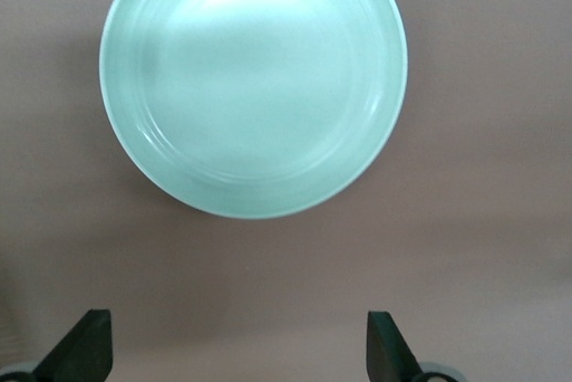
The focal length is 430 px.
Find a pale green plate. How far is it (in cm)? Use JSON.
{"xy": [255, 63], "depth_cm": 29.5}
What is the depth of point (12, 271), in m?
0.33
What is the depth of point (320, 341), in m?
0.40
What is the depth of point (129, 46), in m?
0.27
